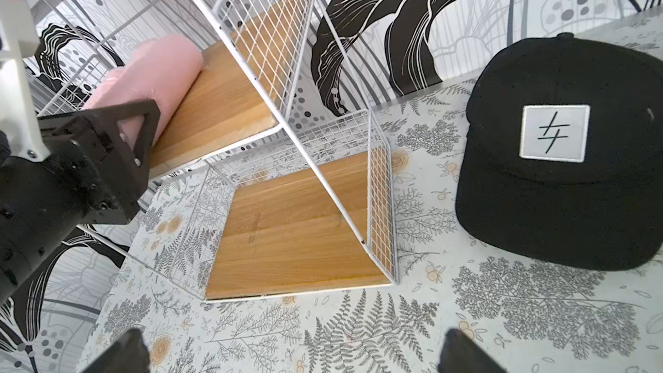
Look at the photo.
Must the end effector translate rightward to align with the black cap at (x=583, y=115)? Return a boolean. true
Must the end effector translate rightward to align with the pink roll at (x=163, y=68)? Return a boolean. false
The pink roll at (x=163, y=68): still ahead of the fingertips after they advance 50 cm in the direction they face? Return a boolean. false
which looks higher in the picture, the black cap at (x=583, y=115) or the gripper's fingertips the black cap at (x=583, y=115)
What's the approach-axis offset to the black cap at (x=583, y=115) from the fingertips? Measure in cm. 22.0 cm
